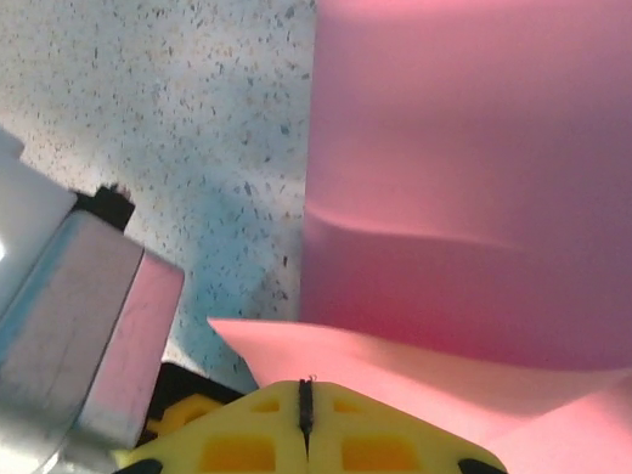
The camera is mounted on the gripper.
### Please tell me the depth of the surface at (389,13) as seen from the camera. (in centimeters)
About 12.1 centimeters from the camera.

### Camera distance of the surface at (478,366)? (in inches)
That's 4.5 inches.

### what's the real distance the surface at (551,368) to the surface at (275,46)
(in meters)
Looks like 0.119 meters.

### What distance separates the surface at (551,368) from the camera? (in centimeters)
The camera is 10.3 centimeters from the surface at (551,368).

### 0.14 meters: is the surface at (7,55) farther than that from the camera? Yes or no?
yes

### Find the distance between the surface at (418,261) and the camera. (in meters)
Somewhere near 0.123 meters.

